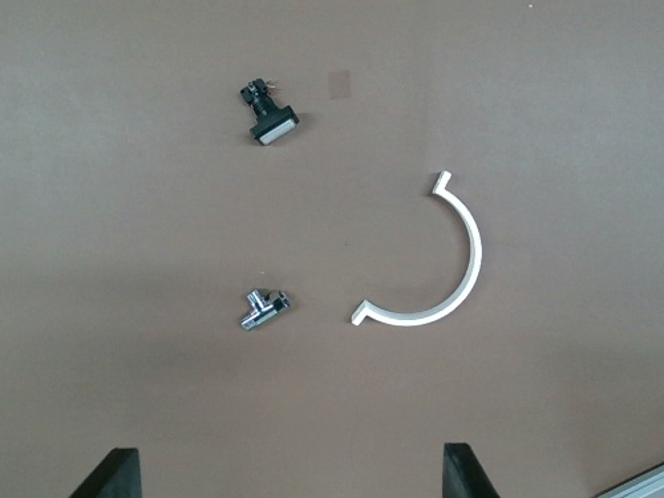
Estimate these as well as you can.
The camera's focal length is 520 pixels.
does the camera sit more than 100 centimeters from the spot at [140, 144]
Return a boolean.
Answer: false
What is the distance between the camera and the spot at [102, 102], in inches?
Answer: 22.5 inches, roughly.
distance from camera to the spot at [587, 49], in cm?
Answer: The spot at [587, 49] sits about 54.8 centimeters away.
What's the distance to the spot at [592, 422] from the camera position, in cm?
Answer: Close to 59.2 centimeters.
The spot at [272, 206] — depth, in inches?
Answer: 22.7 inches or so.
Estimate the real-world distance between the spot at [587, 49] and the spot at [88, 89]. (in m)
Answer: It's about 0.542 meters.
